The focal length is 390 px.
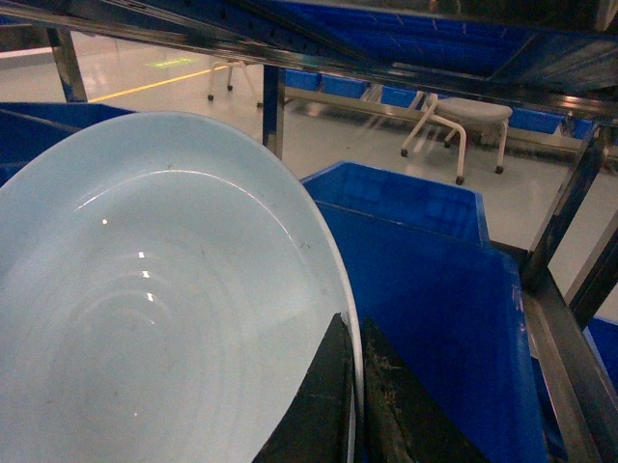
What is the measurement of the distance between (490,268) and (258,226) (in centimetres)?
40.2

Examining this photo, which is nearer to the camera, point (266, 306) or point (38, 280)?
point (266, 306)

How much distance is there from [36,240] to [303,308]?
0.11 metres

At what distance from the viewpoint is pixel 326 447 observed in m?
0.06

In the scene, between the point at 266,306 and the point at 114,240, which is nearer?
the point at 266,306

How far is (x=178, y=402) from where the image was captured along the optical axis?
0.390ft

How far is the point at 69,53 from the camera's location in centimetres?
107.7

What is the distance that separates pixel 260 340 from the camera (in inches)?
4.61

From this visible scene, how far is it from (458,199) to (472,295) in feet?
1.51

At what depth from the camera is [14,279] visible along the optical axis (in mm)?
146

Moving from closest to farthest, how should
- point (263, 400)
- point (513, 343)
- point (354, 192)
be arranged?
point (263, 400) → point (513, 343) → point (354, 192)

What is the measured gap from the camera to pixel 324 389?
0.238 feet

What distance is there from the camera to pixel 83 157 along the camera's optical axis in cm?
14.4

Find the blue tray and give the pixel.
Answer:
[435,309]

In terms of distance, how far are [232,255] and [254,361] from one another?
0.04 meters

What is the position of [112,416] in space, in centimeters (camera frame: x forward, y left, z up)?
(12.5, 6.5, -5.7)

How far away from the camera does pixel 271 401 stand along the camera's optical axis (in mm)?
109

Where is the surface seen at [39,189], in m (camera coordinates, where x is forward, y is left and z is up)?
(0.146, 0.104, 0.019)
